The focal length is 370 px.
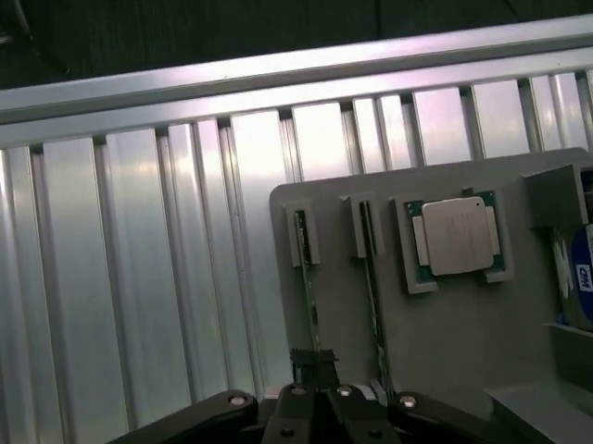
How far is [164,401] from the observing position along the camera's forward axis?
222 millimetres

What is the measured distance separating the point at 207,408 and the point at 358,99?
8.01 inches

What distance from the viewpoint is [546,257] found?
0.225 m

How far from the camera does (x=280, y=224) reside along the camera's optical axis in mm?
223

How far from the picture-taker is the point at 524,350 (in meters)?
0.222

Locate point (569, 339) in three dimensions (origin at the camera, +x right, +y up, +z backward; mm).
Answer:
(158, -66, -209)

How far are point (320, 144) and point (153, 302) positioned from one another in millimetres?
144

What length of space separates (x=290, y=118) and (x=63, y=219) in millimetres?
157

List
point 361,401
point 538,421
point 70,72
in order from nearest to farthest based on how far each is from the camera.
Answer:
point 361,401 < point 538,421 < point 70,72

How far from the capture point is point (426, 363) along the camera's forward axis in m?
0.219

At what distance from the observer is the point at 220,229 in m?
0.229

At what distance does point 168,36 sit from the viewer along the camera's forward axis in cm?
110.2

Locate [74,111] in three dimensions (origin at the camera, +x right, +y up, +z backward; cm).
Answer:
(-14.4, 7.5, -23.4)

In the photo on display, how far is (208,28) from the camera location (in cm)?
110.8

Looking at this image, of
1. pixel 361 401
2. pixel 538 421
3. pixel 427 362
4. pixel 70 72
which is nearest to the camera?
pixel 361 401

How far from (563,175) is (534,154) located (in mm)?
39

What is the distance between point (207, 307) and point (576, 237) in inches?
8.58

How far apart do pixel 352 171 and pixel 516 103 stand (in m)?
0.119

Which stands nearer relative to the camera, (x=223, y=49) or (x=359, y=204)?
(x=359, y=204)

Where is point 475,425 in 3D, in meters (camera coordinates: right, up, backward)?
(0.045, -0.050, -0.090)

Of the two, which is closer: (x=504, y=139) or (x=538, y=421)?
(x=538, y=421)

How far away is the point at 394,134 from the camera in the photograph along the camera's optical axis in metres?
0.236
